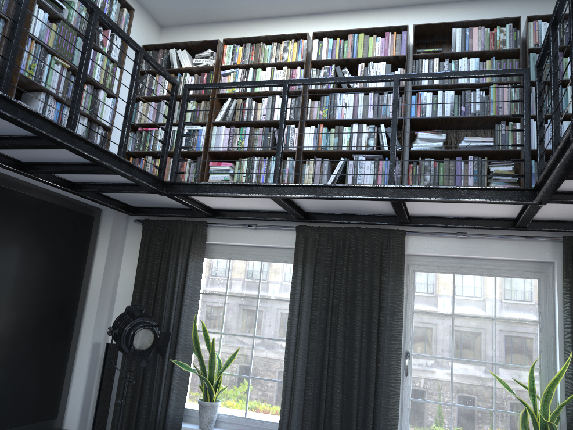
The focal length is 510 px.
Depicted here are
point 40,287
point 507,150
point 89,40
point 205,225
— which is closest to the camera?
point 89,40

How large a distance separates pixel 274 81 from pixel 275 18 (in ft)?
5.13

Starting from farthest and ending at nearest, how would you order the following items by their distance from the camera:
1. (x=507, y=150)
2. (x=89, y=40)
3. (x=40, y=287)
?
(x=40, y=287) → (x=507, y=150) → (x=89, y=40)

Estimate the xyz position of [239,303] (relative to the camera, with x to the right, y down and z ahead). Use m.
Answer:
(-0.43, 0.81, 4.76)

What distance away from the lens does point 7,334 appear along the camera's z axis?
3927 mm

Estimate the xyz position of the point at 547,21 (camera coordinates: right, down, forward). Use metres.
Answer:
(2.13, -1.58, 4.14)

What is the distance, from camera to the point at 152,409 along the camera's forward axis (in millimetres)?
4505

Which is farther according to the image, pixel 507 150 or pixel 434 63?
pixel 434 63

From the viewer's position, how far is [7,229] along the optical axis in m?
3.87

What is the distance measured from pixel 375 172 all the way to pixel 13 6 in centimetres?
286

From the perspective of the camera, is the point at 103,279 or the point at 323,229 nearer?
the point at 323,229

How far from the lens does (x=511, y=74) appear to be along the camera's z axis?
3.41 m

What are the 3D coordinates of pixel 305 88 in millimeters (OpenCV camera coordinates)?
(174, -1150, 4642)

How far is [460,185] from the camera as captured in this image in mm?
4007

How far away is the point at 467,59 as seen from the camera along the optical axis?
421 cm

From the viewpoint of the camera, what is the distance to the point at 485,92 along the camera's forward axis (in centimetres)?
425

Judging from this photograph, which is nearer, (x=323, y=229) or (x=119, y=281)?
(x=323, y=229)

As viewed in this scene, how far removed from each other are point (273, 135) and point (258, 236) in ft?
3.04

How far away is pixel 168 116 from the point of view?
4045mm

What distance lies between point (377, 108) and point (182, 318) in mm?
2528

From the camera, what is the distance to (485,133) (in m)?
4.29

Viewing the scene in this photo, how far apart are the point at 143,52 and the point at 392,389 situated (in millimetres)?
3124

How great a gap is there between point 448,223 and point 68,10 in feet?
11.1
